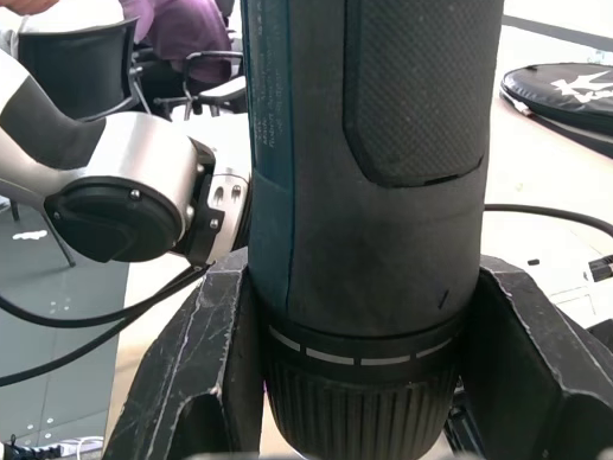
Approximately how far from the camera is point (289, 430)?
9.0 centimetres

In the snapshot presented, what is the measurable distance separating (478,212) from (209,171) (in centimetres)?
21.9

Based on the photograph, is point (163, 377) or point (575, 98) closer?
point (163, 377)

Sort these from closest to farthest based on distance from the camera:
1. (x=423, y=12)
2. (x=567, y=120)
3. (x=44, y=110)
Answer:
(x=423, y=12) < (x=44, y=110) < (x=567, y=120)

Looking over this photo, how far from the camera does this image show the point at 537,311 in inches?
2.64

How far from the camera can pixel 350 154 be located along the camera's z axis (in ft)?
0.197

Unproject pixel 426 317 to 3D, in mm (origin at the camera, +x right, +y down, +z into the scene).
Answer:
(18, 13, 71)

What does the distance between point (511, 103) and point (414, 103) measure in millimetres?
737

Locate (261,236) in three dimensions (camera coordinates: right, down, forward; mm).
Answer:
(-7, 1, 73)

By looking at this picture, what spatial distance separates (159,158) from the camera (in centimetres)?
24.6

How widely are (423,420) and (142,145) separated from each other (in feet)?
0.683

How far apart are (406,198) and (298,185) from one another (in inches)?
0.58

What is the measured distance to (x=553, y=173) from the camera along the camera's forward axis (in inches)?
20.13

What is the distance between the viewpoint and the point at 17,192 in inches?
9.93

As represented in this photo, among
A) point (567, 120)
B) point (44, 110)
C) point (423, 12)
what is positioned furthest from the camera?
point (567, 120)

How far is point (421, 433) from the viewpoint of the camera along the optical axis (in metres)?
0.084

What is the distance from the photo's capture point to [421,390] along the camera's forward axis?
7.8 cm

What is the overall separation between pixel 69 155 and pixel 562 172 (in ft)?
1.618

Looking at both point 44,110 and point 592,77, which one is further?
point 592,77

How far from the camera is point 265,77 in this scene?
62mm

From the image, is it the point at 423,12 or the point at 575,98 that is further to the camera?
the point at 575,98

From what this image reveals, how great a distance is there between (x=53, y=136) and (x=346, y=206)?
0.240m

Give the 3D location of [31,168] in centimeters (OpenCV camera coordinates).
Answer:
(-14.4, -3.2, 24.8)
